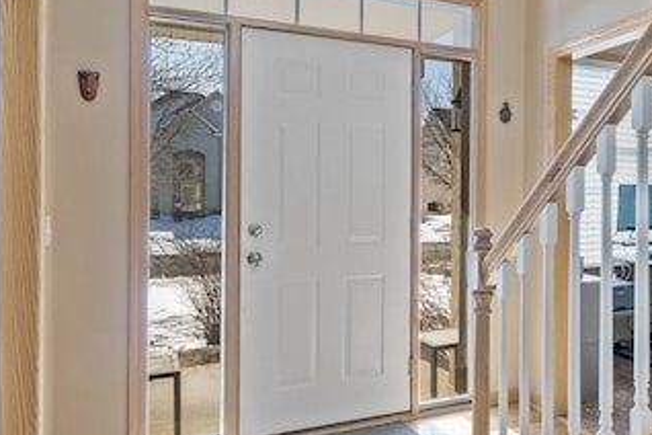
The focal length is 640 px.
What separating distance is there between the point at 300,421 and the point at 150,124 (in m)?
1.58

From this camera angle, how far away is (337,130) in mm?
3263

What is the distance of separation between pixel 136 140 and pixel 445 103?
62.5 inches

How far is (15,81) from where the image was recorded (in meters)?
2.41

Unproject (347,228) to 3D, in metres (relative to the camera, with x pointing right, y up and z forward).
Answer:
(0.12, -0.06, 3.29)

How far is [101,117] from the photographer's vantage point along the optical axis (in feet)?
9.55

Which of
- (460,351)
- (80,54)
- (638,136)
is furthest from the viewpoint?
(460,351)

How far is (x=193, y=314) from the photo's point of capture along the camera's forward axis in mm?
3156

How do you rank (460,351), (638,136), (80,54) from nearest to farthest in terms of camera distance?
(638,136)
(80,54)
(460,351)

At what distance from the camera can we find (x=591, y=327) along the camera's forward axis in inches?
139

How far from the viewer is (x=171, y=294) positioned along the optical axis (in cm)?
312

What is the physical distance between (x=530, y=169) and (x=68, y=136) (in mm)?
2280

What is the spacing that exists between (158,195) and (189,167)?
0.19m

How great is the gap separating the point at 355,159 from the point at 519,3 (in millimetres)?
1339

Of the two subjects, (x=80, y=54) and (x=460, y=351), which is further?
(x=460, y=351)

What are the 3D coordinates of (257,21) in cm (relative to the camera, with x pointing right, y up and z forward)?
(-31, 93, 312)

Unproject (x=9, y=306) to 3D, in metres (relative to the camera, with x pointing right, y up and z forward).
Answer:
(-1.07, -0.31, 2.44)

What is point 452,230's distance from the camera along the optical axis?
349cm

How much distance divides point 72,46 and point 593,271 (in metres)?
3.41

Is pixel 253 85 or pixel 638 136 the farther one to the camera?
pixel 253 85

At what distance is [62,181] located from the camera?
288 cm

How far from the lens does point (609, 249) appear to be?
126cm
